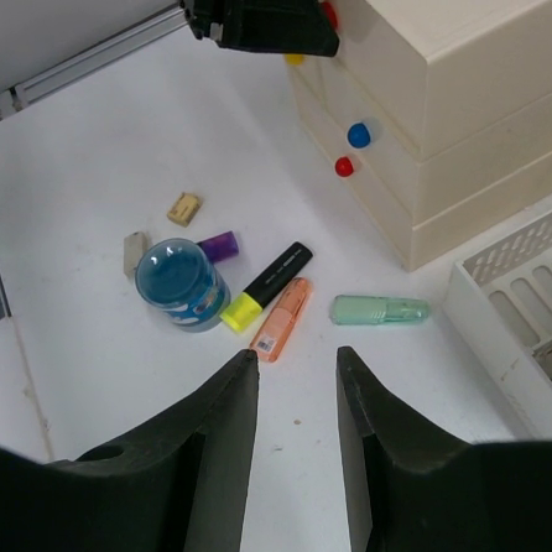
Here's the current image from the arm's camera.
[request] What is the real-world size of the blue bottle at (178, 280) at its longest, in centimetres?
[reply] 9.1 centimetres
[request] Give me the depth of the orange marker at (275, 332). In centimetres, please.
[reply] 43.8 centimetres
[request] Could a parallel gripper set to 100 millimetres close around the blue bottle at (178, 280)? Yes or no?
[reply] Yes
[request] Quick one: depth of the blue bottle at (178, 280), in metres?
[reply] 0.406 metres
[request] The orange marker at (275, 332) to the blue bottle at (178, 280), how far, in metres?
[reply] 0.096 metres
